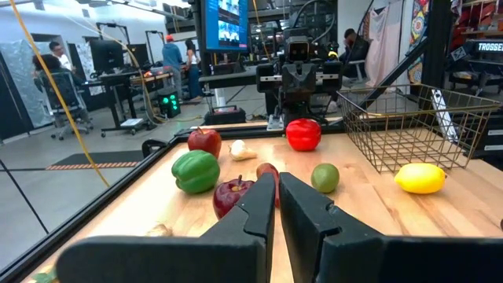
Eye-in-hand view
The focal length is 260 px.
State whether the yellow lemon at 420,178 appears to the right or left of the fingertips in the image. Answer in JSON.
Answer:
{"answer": "right"}
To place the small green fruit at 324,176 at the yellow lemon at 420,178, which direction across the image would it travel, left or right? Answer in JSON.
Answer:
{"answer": "right"}
